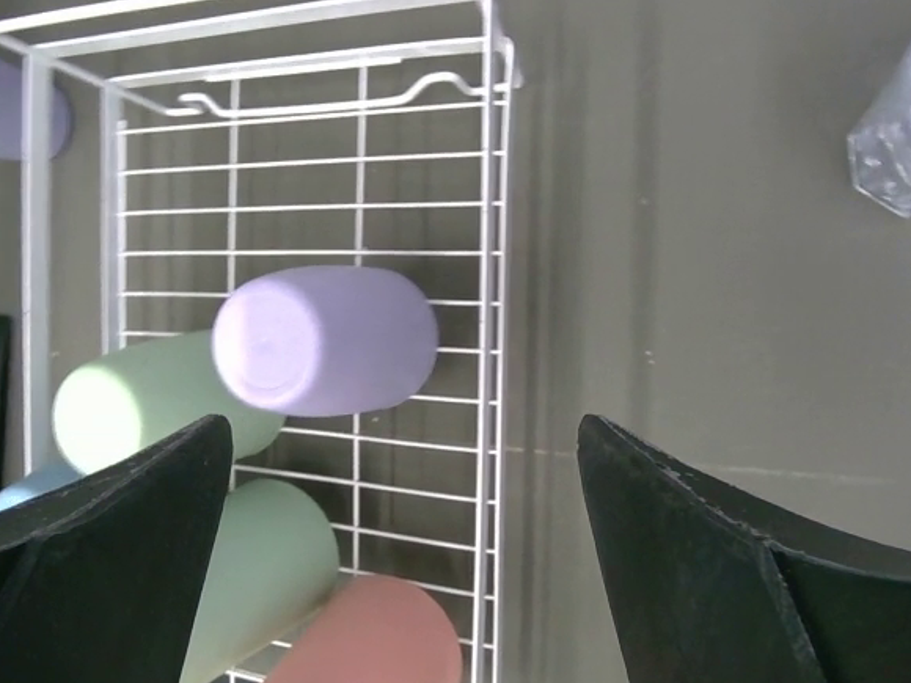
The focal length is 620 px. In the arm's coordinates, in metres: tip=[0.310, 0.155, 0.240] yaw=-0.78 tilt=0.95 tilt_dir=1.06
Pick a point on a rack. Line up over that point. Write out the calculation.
Rack: pixel (393, 181)
Where the gripper would land: (539, 390)
Gap right in the picture ≈ -0.090 m
Gap up in the picture ≈ 0.129 m
Picture right, in the arm's axes = (cos(yaw), sin(yaw)) = (cos(-0.78), sin(-0.78)) = (0.711, -0.703)
Picture up, in the arm's axes = (-sin(yaw), cos(yaw)) = (0.703, 0.711)
Move = gap right · picture right + gap up · picture up = -0.090 · (0.711, -0.703) + 0.129 · (0.703, 0.711) = (0.027, 0.155) m
New position = tip + move = (0.310, 0.155) + (0.027, 0.155) = (0.337, 0.310) m
Length of the move = √(0.027² + 0.155²) = 0.157 m
Lined up to begin with (within 0.02 m)? 0.157 ≥ 0.02, so no
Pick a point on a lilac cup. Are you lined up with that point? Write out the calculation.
Lilac cup: pixel (313, 339)
Where the gripper would land: (539, 390)
Gap right in the picture ≈ -0.064 m
Gap up in the picture ≈ 0.024 m
Picture right, in the arm's axes = (cos(yaw), sin(yaw)) = (cos(-0.78), sin(-0.78)) = (0.711, -0.703)
Picture up, in the arm's axes = (-sin(yaw), cos(yaw)) = (0.703, 0.711)
Move = gap right · picture right + gap up · picture up = -0.064 · (0.711, -0.703) + 0.024 · (0.703, 0.711) = (-0.029, 0.062) m
New position = tip + move = (0.310, 0.155) + (-0.029, 0.062) = (0.281, 0.217) m
Length of the move = √((-0.029)² + 0.062²) = 0.068 m
Lined up (within 0.02 m)? 0.068 ≥ 0.02, so no
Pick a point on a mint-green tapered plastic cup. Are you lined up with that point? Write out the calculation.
Mint-green tapered plastic cup: pixel (142, 393)
Where the gripper would land: (539, 390)
Gap right in the picture ≈ -0.153 m
Gap up in the picture ≈ 0.002 m
Picture right, in the arm's axes = (cos(yaw), sin(yaw)) = (cos(-0.78), sin(-0.78)) = (0.711, -0.703)
Picture up, in the arm's axes = (-sin(yaw), cos(yaw)) = (0.703, 0.711)
Move = gap right · picture right + gap up · picture up = -0.153 · (0.711, -0.703) + 0.002 · (0.703, 0.711) = (-0.107, 0.109) m
New position = tip + move = (0.310, 0.155) + (-0.107, 0.109) = (0.203, 0.264) m
Length of the move = √((-0.107)² + 0.109²) = 0.153 m
Lined up (within 0.02 m)? 0.153 ≥ 0.02, so no
